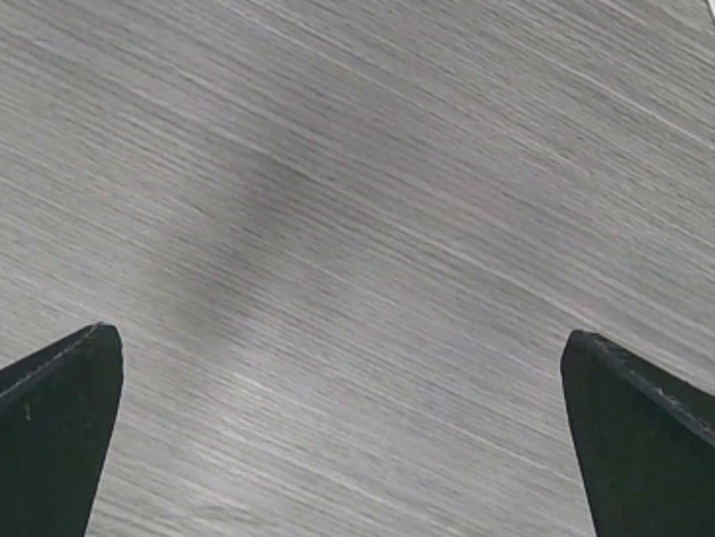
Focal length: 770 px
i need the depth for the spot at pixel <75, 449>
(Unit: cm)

about 12.5 centimeters

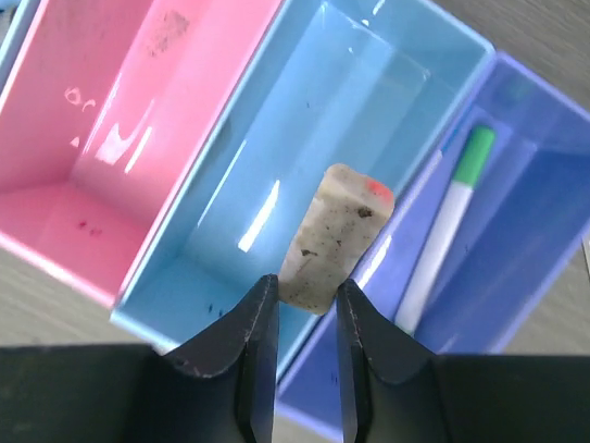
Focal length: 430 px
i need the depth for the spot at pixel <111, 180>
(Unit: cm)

about 23.8 centimeters

